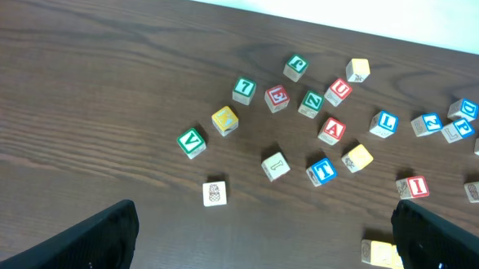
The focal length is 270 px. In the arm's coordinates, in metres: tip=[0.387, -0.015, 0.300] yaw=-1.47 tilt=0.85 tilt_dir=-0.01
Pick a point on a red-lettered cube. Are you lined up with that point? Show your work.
Red-lettered cube: at (332, 130)
Where the gripper would land if lowered straight down: (234, 227)
Error right in the picture ~ 0.144 m
Error up in the picture ~ 0.141 m
Picture right, in the arm's axes = (cos(yaw), sin(yaw)) = (cos(-1.47), sin(-1.47)) = (0.101, -0.995)
Picture up, in the arm's axes = (-sin(yaw), cos(yaw)) = (0.995, 0.101)
Move = error right * picture right + error up * picture up = 0.144 * (0.101, -0.995) + 0.141 * (0.995, 0.101) = (0.155, -0.129) m
New position = tip + move = (0.387, -0.015) + (0.155, -0.129) = (0.542, -0.144) m
Length of the move = sqrt(0.155**2 + (-0.129)**2) = 0.202 m
Lined up (within 0.02 m)? 0.202 >= 0.02, so no
